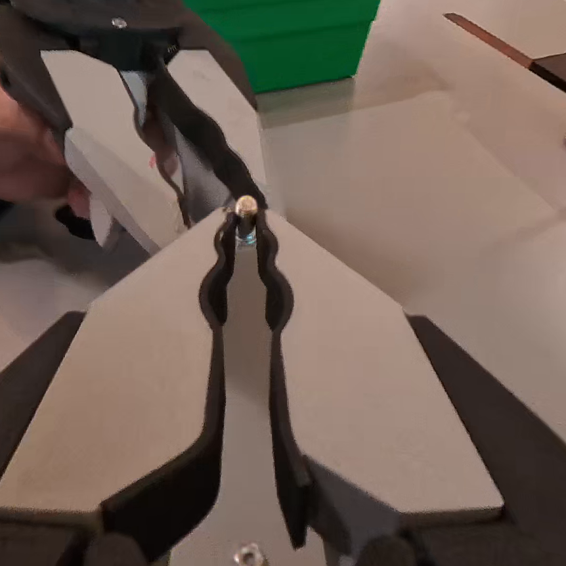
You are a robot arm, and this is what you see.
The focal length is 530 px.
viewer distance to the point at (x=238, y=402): 25.1 centimeters
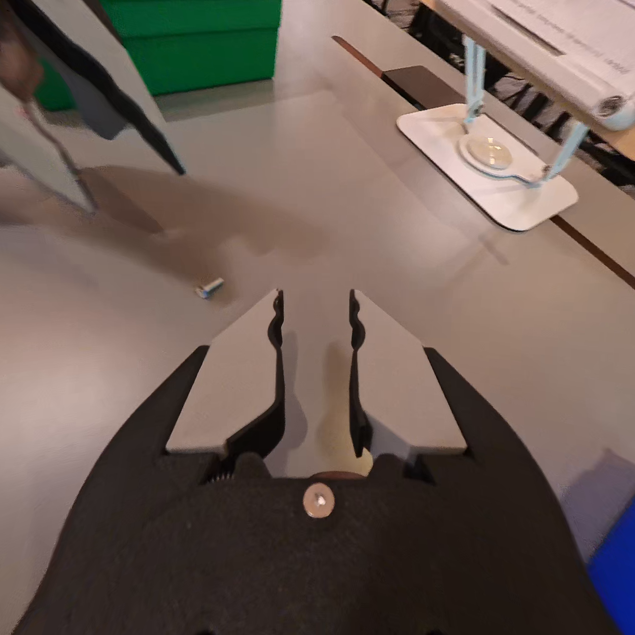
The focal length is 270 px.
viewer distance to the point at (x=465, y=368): 22.0 centimeters
